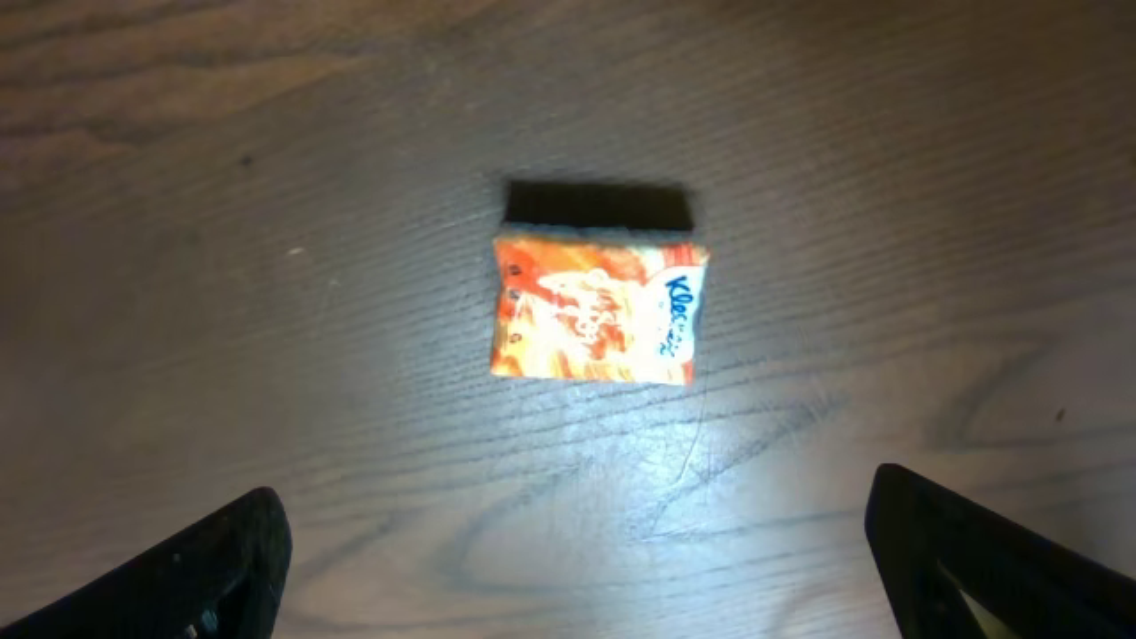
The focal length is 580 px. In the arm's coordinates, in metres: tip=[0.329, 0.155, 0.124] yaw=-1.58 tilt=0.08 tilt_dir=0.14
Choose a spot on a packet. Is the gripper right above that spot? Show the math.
Packet: pixel (600, 299)
Where the gripper would land: (568, 310)
Offset right in the image ≈ 0.011 m
Offset up in the image ≈ 0.004 m
Image right, in the arm's axes = (cos(yaw), sin(yaw)) = (cos(-1.58), sin(-1.58)) = (-0.009, -1.000)
Image up, in the arm's axes = (-sin(yaw), cos(yaw)) = (1.000, -0.009)
Move = offset right * image right + offset up * image up = 0.011 * (-0.009, -1.000) + 0.004 * (1.000, -0.009) = (0.004, -0.011) m
Goal = tip + move = (0.329, 0.155) + (0.004, -0.011) = (0.333, 0.144) m
Length of the move = sqrt(0.004^2 + (-0.011)^2) = 0.012 m
Lined up (within 0.02 m)? 0.012 < 0.02, so yes
